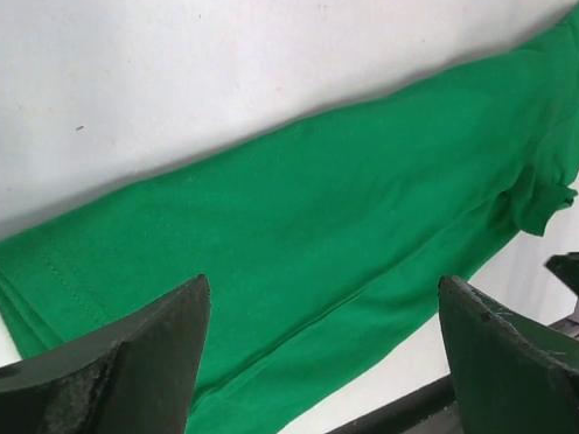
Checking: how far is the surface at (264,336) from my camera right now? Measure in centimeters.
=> 27.3 cm
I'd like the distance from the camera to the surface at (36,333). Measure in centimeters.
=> 18.9 cm
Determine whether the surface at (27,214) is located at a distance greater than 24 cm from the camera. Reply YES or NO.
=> NO
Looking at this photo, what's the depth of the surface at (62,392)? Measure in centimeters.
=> 7.0 cm
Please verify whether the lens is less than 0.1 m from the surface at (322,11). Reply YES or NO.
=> NO
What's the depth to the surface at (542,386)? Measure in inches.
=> 2.9 in
